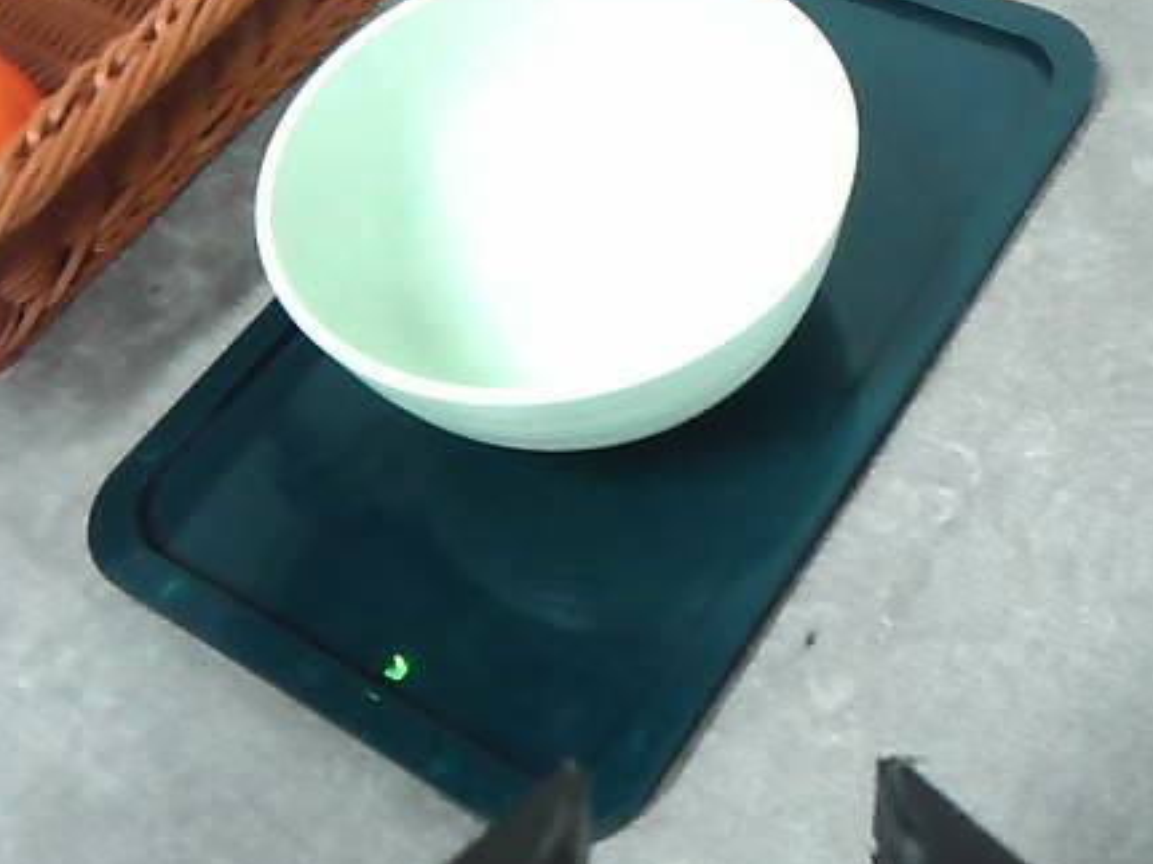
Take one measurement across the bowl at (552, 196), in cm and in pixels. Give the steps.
True size ≈ 12.6 cm
Edges: (295, 101), (820, 276)
Size in the image = √((820 - 295)² + (276 - 101)²) = 553 px
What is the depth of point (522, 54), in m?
0.304
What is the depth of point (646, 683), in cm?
26.9
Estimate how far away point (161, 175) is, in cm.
34.9
